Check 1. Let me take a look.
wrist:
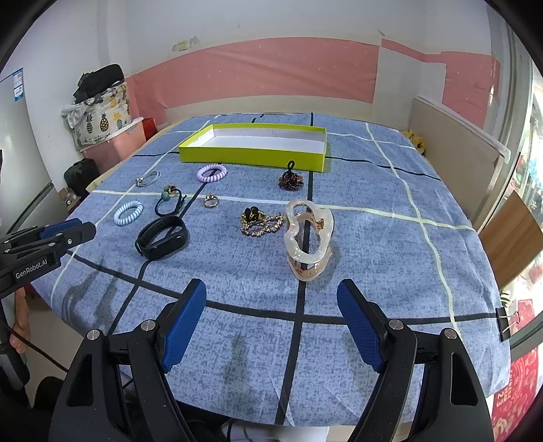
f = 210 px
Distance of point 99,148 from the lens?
106.1 centimetres
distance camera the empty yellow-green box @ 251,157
34.3 centimetres
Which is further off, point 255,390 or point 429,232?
point 429,232
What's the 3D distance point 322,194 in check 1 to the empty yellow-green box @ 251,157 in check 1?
14.0 centimetres
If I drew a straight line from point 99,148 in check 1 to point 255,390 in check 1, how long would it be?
170.9 centimetres
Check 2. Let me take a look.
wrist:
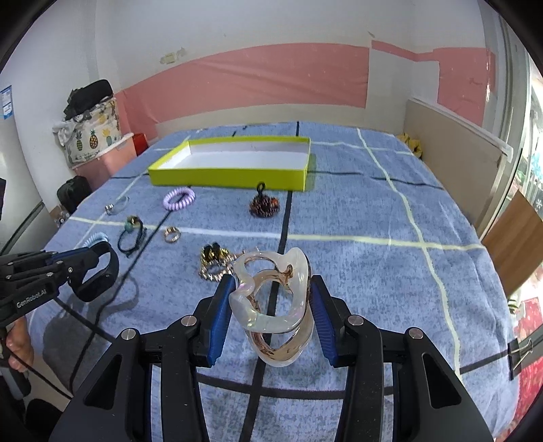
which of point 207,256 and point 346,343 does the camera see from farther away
point 207,256
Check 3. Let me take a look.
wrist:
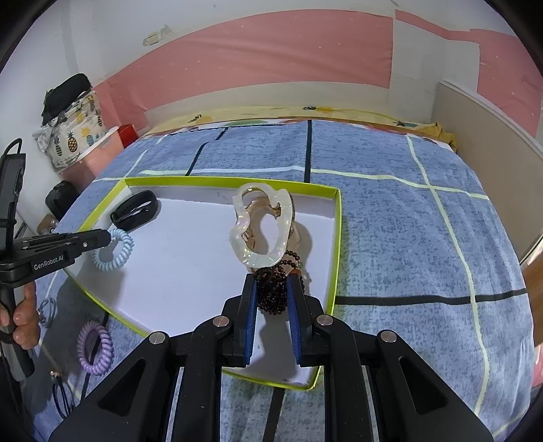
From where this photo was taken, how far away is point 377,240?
16.8 centimetres
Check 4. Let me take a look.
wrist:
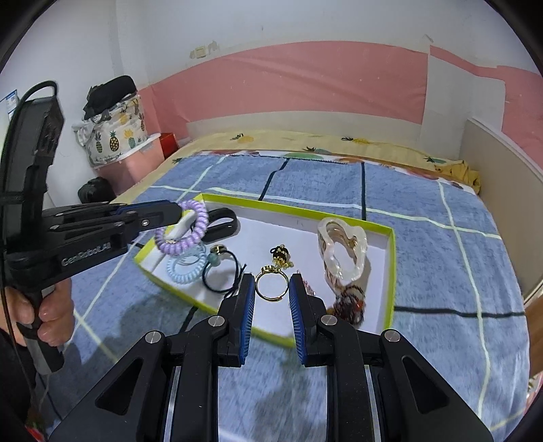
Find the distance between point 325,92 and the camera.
101.8 centimetres
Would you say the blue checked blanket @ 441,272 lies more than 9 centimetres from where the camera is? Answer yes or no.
yes
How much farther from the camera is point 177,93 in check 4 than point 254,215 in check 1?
107.8 centimetres
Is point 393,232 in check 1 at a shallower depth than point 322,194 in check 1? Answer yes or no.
yes
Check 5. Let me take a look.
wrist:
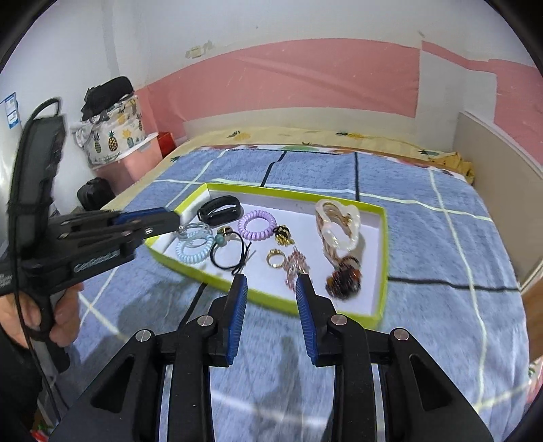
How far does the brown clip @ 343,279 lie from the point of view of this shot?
18.7 centimetres
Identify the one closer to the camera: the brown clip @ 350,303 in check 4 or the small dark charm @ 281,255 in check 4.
the brown clip
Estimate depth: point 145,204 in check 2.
29.5 centimetres
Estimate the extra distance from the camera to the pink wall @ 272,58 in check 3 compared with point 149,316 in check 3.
74.9 centimetres
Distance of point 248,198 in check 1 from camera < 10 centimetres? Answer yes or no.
no
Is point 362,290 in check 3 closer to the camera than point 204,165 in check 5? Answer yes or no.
yes
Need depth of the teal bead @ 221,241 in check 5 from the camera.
25.9 centimetres
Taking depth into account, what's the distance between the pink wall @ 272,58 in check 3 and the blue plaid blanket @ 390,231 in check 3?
120.0 centimetres
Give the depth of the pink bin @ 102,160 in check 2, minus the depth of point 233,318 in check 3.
96.4 centimetres
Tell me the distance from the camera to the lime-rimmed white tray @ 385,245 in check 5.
19.7 centimetres
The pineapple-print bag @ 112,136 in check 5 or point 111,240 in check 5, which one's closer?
point 111,240 in check 5
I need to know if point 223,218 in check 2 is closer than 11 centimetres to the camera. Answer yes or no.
no
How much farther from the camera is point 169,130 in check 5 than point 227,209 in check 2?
133.5 centimetres
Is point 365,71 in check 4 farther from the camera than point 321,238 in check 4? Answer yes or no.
yes
